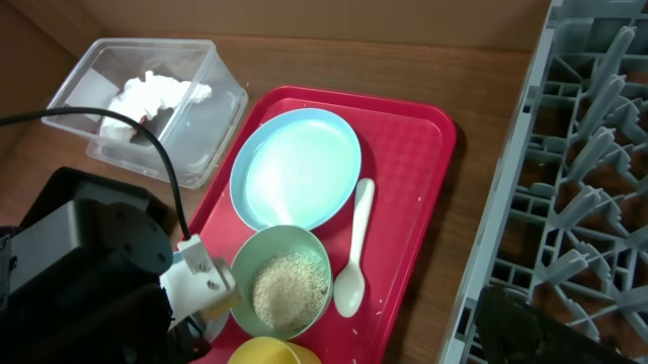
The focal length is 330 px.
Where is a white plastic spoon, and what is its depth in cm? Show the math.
Position in the image: (349, 281)
Opposite edges: (346, 317), (361, 179)
Size in pixels = √((361 − 346)² + (317 − 179)²) = 139 px
Physical size ≈ 15.6 cm
Depth = focal length × physical size ÷ size in pixels = 330 × 15.6 ÷ 139 = 37.0 cm
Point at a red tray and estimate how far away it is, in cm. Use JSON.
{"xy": [403, 129], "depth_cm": 41.8}
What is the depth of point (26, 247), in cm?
17.7
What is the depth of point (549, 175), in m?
0.334
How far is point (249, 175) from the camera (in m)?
0.468
